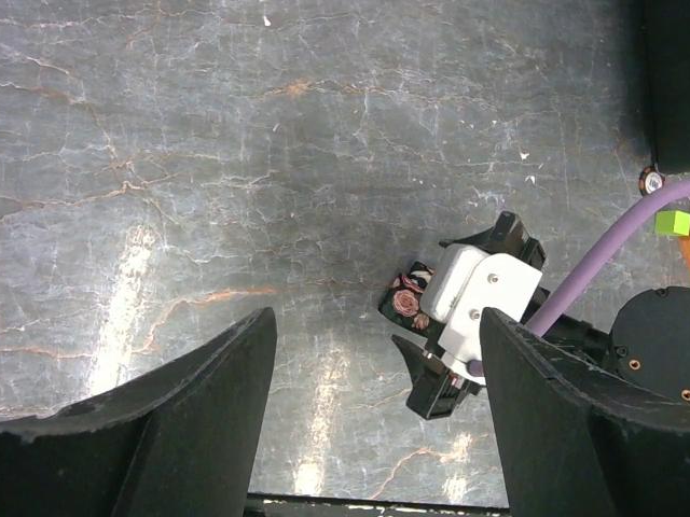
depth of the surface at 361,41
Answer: 40.4 cm
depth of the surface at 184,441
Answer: 8.2 cm
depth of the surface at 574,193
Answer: 47.1 cm
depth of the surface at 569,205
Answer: 47.0 cm
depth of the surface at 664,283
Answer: 51.0 cm
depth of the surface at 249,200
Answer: 38.2 cm
